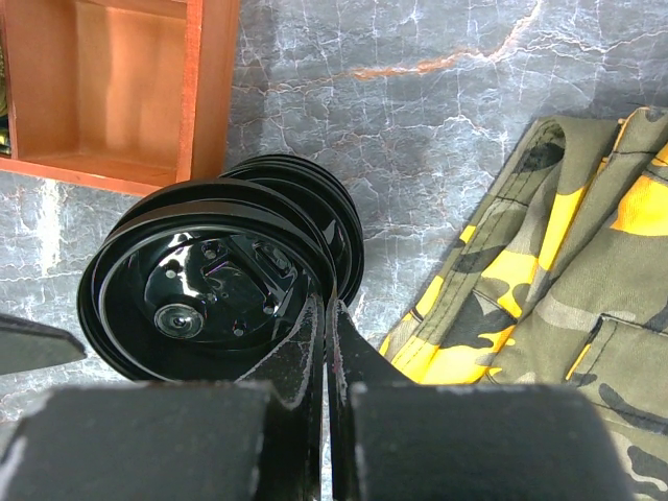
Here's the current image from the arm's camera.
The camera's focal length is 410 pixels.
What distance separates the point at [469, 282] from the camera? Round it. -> Maybe 24 cm.
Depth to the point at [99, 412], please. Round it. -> That's 3 cm.
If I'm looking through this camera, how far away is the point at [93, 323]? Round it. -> About 15 cm.
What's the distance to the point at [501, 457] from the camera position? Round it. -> That's 3 cm.
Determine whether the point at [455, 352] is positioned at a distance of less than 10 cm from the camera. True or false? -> false
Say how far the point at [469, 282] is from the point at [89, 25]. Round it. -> About 26 cm, straight-line.
